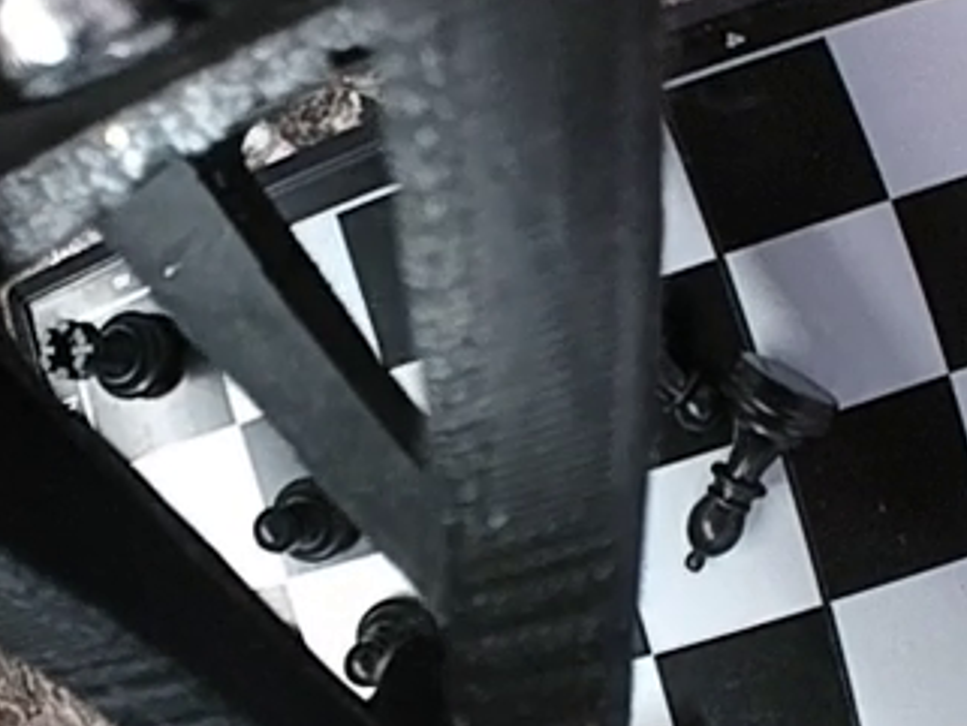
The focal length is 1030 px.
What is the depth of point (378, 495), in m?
0.099
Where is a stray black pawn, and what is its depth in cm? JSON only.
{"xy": [302, 528], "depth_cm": 18.8}
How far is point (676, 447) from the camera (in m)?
0.174
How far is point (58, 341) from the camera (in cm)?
21.2
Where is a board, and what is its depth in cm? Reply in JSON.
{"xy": [956, 679], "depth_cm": 16.1}
